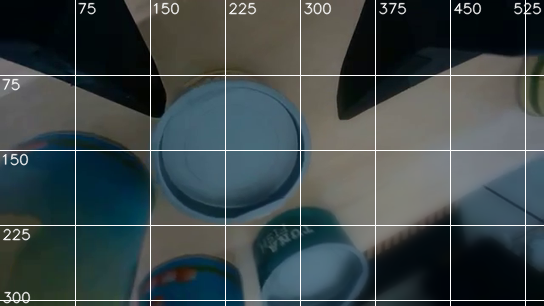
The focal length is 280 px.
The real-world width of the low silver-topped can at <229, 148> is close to 6.2 cm.
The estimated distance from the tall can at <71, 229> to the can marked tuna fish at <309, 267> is 12.2 cm.
